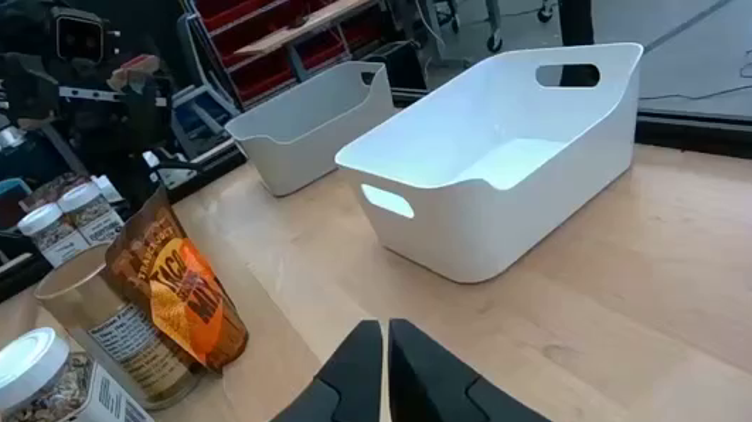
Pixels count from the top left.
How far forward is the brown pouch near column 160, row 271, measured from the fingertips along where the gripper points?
I'd say 0.182 meters.
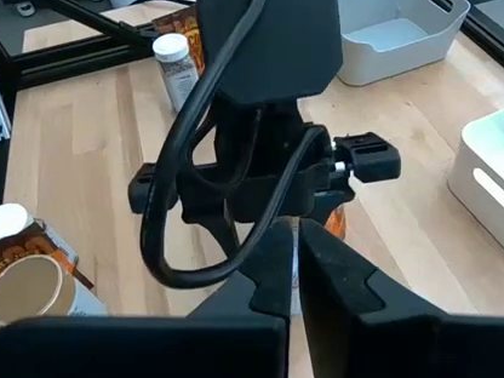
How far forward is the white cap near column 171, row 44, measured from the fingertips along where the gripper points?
I'd say 0.422 meters.
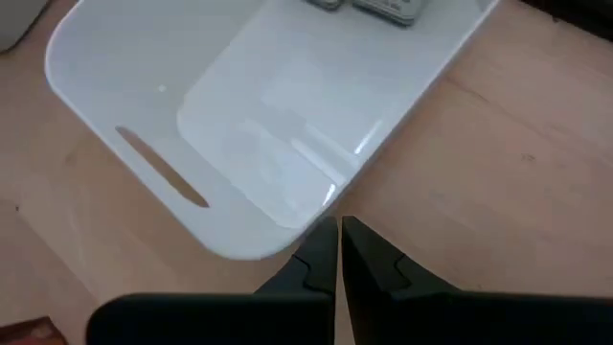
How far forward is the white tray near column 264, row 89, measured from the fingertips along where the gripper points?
I'd say 0.106 meters.
